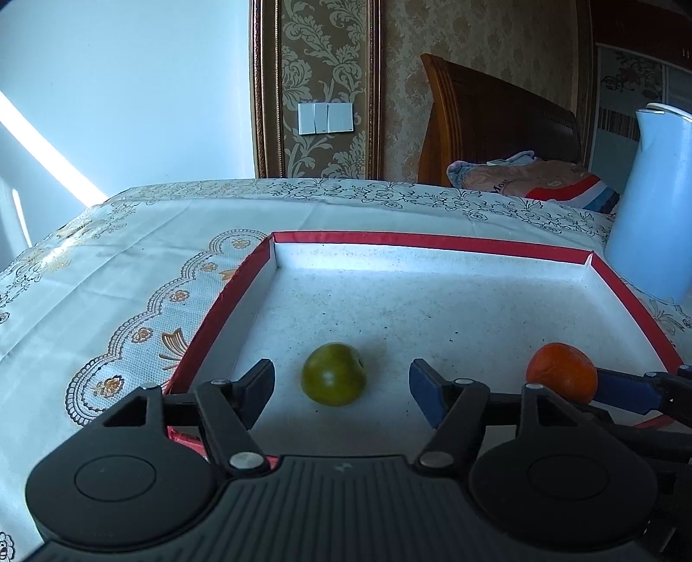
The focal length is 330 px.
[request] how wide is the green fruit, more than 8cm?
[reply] No.
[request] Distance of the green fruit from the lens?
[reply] About 15.2cm from the camera.
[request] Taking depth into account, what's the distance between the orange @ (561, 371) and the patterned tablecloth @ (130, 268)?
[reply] About 37.8cm.
